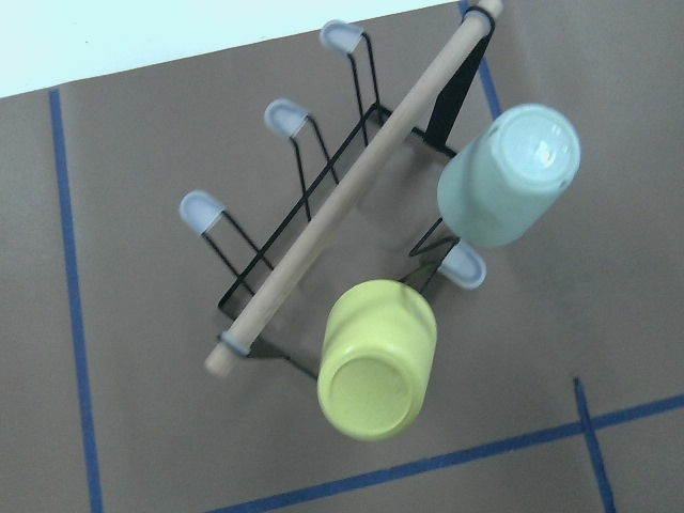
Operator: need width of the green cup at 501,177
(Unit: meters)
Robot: That'd be about 0.055 meters.
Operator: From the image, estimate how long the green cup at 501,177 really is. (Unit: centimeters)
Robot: Estimated 8.8 centimeters.
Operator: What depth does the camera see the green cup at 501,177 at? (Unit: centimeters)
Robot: Its depth is about 26.2 centimeters.
